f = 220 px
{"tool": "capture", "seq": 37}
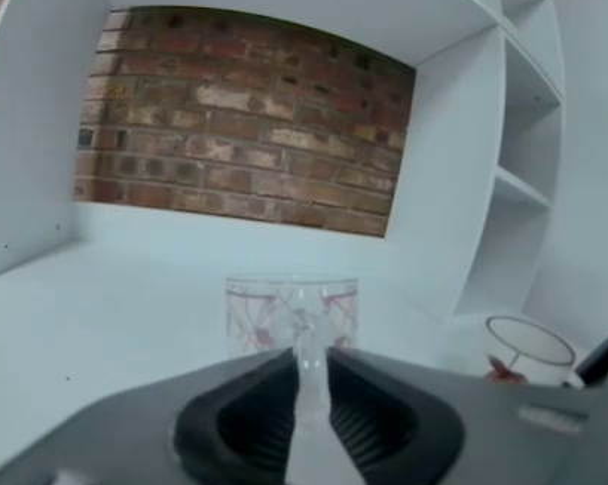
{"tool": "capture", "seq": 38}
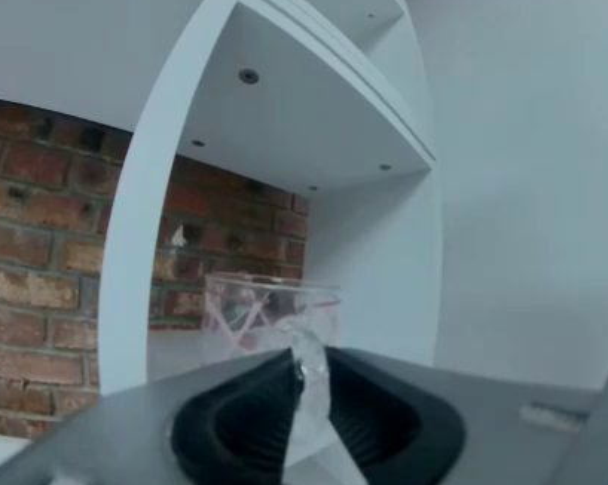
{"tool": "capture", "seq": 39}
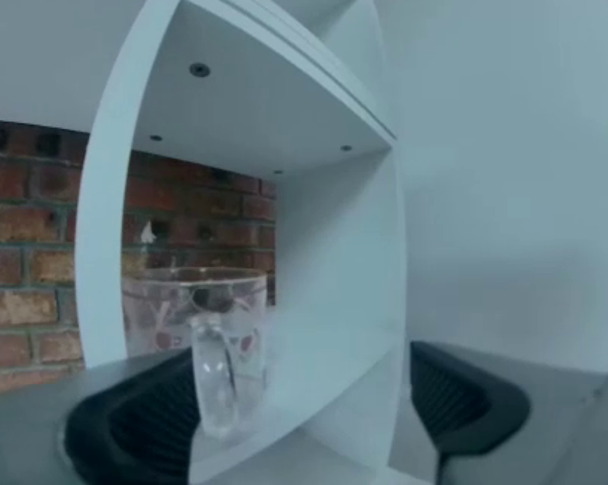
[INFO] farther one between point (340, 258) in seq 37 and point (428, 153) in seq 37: point (340, 258) in seq 37
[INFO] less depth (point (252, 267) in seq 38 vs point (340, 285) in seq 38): point (340, 285) in seq 38
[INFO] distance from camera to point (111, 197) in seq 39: 63 mm
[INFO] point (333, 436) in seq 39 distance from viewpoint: 305 mm
